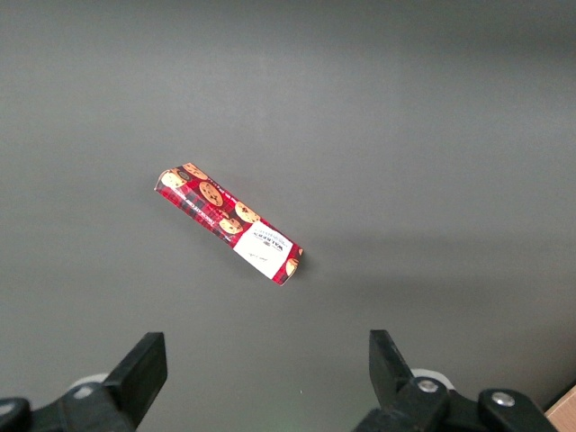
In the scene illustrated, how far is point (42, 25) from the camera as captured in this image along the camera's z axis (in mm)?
506

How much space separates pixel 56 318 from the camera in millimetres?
606

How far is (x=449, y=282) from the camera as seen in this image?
1.950 ft

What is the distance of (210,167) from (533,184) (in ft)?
1.703

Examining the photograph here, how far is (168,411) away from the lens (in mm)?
656

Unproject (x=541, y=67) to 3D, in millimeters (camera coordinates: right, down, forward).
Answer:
(375, -230, 520)

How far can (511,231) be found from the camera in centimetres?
57.4

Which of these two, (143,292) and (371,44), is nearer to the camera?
(371,44)

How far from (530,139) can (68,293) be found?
0.799 meters

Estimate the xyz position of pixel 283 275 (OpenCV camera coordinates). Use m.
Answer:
(-0.010, 0.087, 0.553)

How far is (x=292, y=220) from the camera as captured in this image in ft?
1.872

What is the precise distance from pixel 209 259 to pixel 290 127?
25.3 cm

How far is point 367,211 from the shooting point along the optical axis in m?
0.567

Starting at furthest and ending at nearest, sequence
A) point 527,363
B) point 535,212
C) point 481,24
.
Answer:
point 527,363 → point 535,212 → point 481,24

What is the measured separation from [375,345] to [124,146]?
0.532 m

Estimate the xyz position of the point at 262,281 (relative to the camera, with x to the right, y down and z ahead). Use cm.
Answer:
(-4.9, 10.4, 60.3)

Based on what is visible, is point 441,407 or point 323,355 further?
point 323,355

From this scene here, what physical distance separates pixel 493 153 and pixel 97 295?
0.694 metres

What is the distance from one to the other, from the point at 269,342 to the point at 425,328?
27.7cm

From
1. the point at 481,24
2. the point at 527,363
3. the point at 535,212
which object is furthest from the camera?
the point at 527,363

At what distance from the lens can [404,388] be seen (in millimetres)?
98

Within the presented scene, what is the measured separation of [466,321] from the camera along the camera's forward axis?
0.610m

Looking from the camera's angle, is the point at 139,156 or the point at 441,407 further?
the point at 139,156
